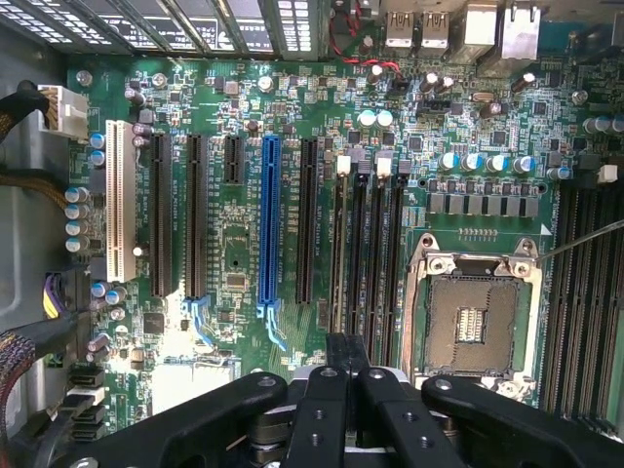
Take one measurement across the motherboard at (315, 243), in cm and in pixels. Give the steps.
Real size ~ 26.0 cm
Edge pixels: (88, 243), (552, 244)
Apparent size = sqrt((552 - 88)**2 + (244 - 243)**2) = 464 px
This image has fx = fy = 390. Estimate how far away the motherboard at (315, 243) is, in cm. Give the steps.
Distance from the camera = focal length * real size / apparent size = 390 * 26.0 / 464 = 21.9 cm
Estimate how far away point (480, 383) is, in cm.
21.8
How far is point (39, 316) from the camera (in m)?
0.202
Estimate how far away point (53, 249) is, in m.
0.208
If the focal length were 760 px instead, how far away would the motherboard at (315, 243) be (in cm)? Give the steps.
Distance from the camera = focal length * real size / apparent size = 760 * 26.0 / 464 = 42.6 cm
